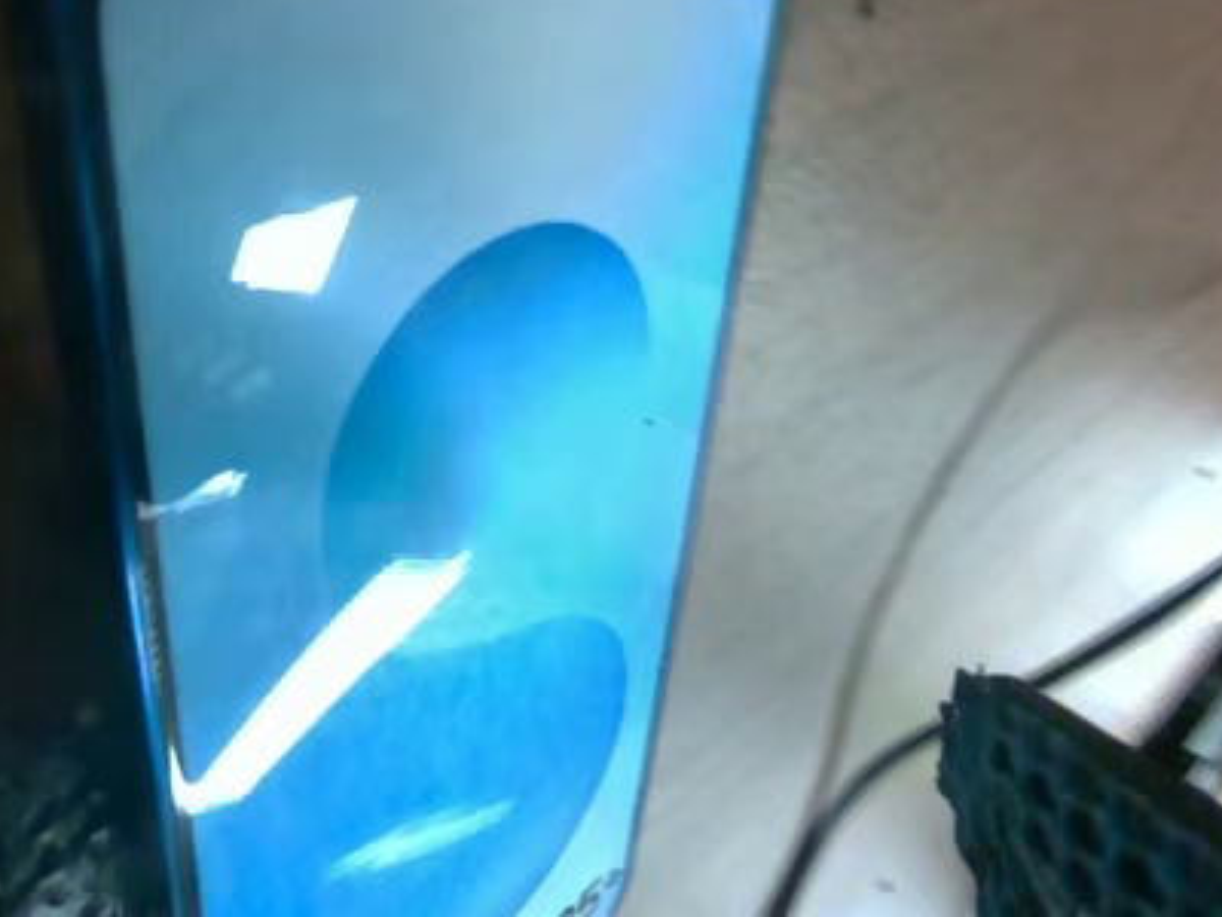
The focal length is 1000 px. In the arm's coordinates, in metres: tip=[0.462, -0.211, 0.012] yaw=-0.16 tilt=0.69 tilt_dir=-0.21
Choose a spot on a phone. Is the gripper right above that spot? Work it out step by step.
Phone: at (426, 432)
Where the gripper would land: (476, 634)
Gap right in the image ~ -0.005 m
Gap up in the image ~ 0.027 m
Image right, in the arm's axes = (cos(yaw), sin(yaw)) = (cos(-0.16), sin(-0.16)) = (0.987, -0.159)
Image up, in the arm's axes = (-sin(yaw), cos(yaw)) = (0.159, 0.987)
Move = gap right * image right + gap up * image up = -0.005 * (0.987, -0.159) + 0.027 * (0.159, 0.987) = (-0.001, 0.027) m
Target = tip + move = (0.462, -0.211) + (-0.001, 0.027) = (0.461, -0.184) m
Distance to move = sqrt((-0.001)**2 + 0.027**2) = 0.027 m
Lined up (within 0.02 m)? 0.027 >= 0.02, so no
